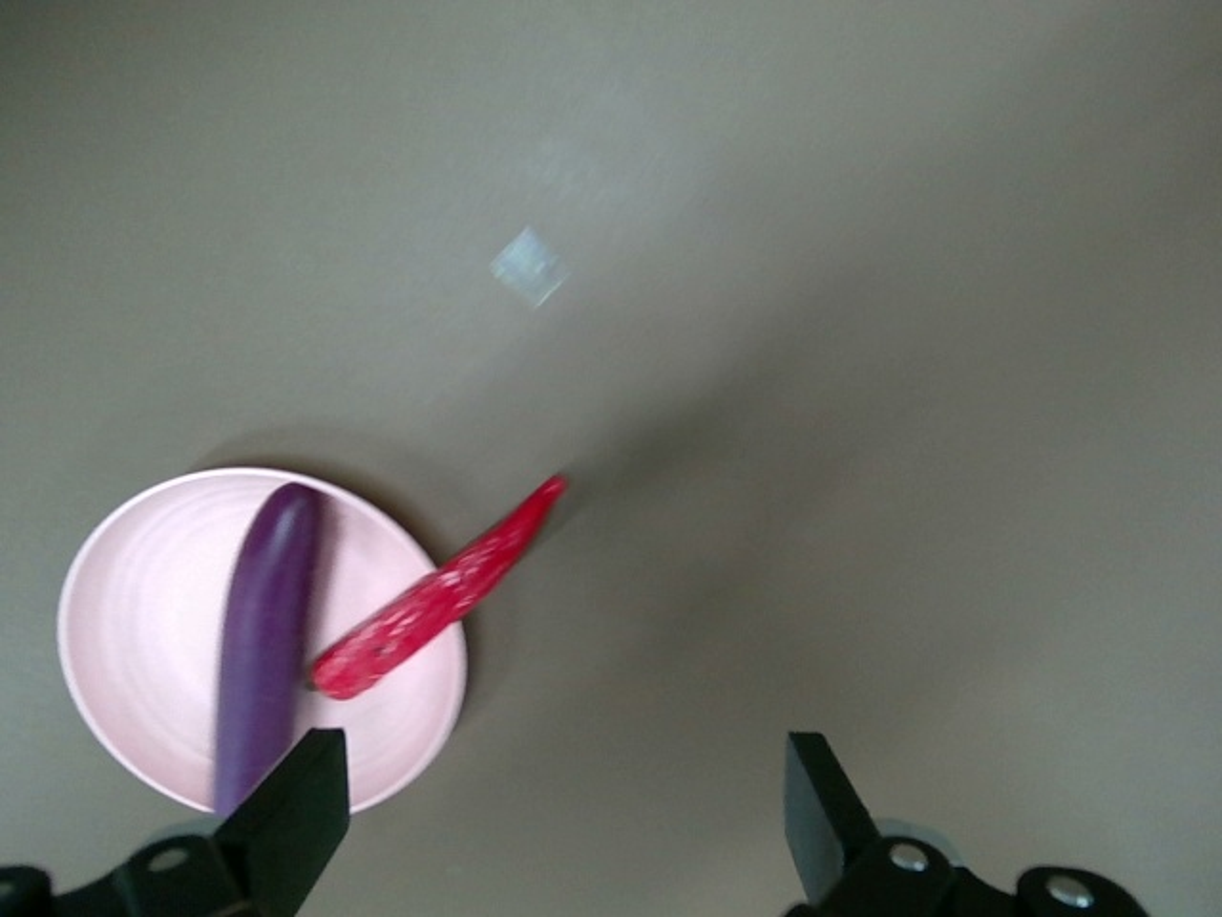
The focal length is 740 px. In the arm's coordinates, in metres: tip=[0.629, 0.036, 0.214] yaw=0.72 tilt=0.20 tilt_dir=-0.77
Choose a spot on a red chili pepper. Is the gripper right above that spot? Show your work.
Red chili pepper: at (379, 644)
Where the gripper would land: (589, 467)
Offset right in the picture ~ -0.103 m
Offset up in the picture ~ -0.077 m
Picture right, in the arm's axes = (cos(yaw), sin(yaw)) = (cos(0.72), sin(0.72)) = (0.752, 0.659)
Picture up, in the arm's axes = (-sin(yaw), cos(yaw)) = (-0.659, 0.752)
Move = offset right * picture right + offset up * picture up = -0.103 * (0.752, 0.659) + (-0.077) * (-0.659, 0.752) = (-0.027, -0.126) m
New position = tip + move = (0.629, 0.036) + (-0.027, -0.126) = (0.602, -0.090) m
Length of the move = sqrt((-0.027)**2 + (-0.126)**2) = 0.129 m
Lined up (within 0.02 m)? 0.129 >= 0.02, so no
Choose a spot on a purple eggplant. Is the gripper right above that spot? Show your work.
Purple eggplant: at (277, 558)
Where the gripper would land: (589, 467)
Offset right in the picture ~ -0.146 m
Offset up in the picture ~ -0.030 m
Picture right, in the arm's axes = (cos(yaw), sin(yaw)) = (cos(0.72), sin(0.72)) = (0.752, 0.659)
Picture up, in the arm's axes = (-sin(yaw), cos(yaw)) = (-0.659, 0.752)
Move = offset right * picture right + offset up * picture up = -0.146 * (0.752, 0.659) + (-0.030) * (-0.659, 0.752) = (-0.090, -0.119) m
New position = tip + move = (0.629, 0.036) + (-0.090, -0.119) = (0.539, -0.083) m
Length of the move = sqrt((-0.090)**2 + (-0.119)**2) = 0.149 m
Lined up (within 0.02 m)? 0.149 >= 0.02, so no
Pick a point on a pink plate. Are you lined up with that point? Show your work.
Pink plate: at (142, 602)
Where the gripper would land: (589, 467)
Offset right in the picture ~ -0.234 m
Offset up in the picture ~ -0.065 m
Picture right, in the arm's axes = (cos(yaw), sin(yaw)) = (cos(0.72), sin(0.72)) = (0.752, 0.659)
Picture up, in the arm's axes = (-sin(yaw), cos(yaw)) = (-0.659, 0.752)
Move = offset right * picture right + offset up * picture up = -0.234 * (0.752, 0.659) + (-0.065) * (-0.659, 0.752) = (-0.133, -0.203) m
New position = tip + move = (0.629, 0.036) + (-0.133, -0.203) = (0.496, -0.167) m
Length of the move = sqrt((-0.133)**2 + (-0.203)**2) = 0.243 m
Lined up (within 0.02 m)? 0.243 >= 0.02, so no
